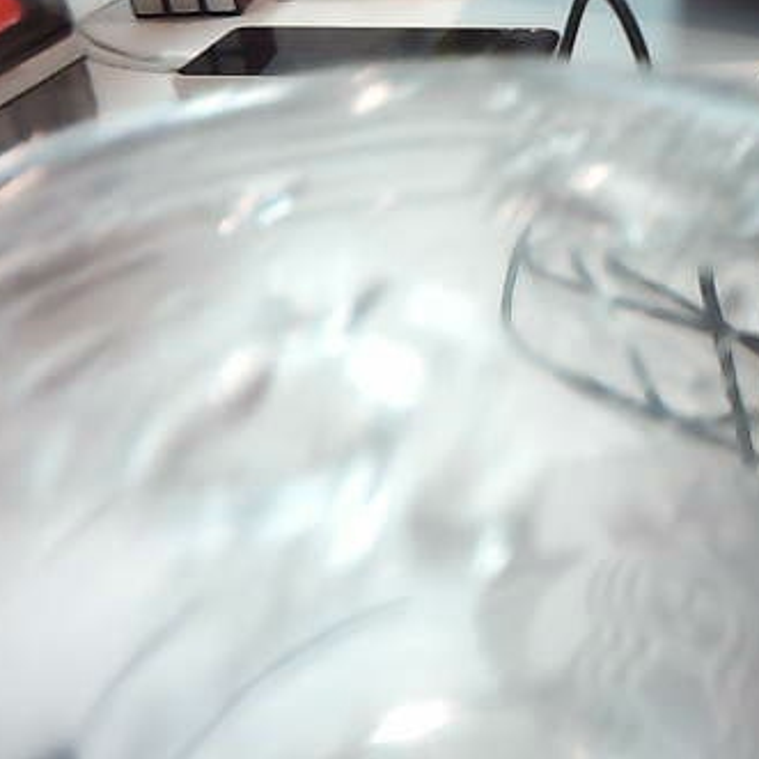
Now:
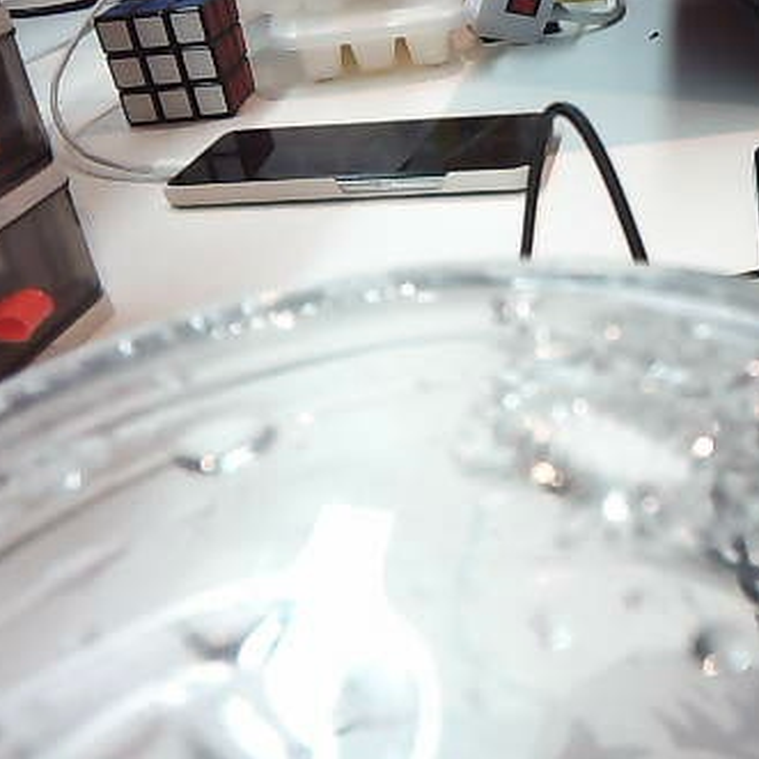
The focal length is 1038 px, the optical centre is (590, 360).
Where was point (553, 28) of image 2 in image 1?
out of view
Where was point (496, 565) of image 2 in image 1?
[497, 441]
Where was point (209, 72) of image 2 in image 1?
out of view
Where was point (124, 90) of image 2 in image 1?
out of view
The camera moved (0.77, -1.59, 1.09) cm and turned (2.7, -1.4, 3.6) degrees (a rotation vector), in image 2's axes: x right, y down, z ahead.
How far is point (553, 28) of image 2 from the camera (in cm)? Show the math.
Same point in image 1: out of view, so can't triangulate
Depth ≈ 66.2 cm
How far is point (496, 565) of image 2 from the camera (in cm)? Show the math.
Same point in image 1: (497, 441)
Lens distortion: small
Corrected for the turn = (497, 441) rotated by (-2.7, 1.4, -3.6) degrees = (529, 495)
Parallax in y = 495 - 565 = -70 px
Pixels from centre = 495 - 360 = 135 px
Depth = (focal length × move down - pixels from centre × move ahead) / parallax = (1038 × (-1.59) - 135 × 1.09) / (-70) = (-1650.42 - 147.15) / (-70) = -1797.57 / (-70) = 25.7 cm
